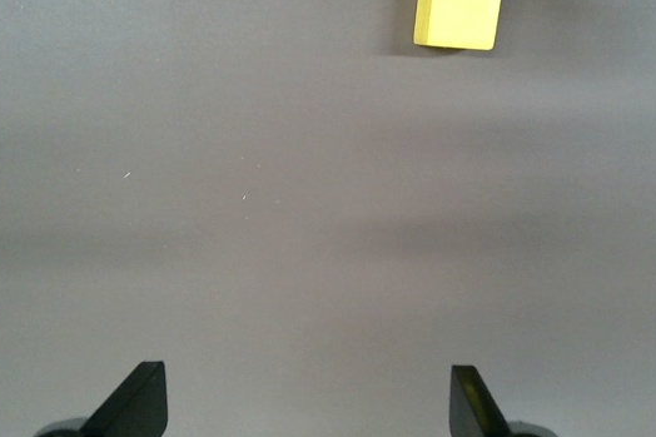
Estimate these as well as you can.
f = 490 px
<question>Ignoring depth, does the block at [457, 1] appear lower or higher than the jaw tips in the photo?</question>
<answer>Higher</answer>
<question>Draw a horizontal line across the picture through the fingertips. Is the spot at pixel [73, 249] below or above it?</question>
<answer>Above</answer>
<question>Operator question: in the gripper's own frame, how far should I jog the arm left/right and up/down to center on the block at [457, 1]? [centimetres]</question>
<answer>Right by 9.1 centimetres / up by 17.7 centimetres</answer>
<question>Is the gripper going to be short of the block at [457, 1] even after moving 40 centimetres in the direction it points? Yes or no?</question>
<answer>No</answer>
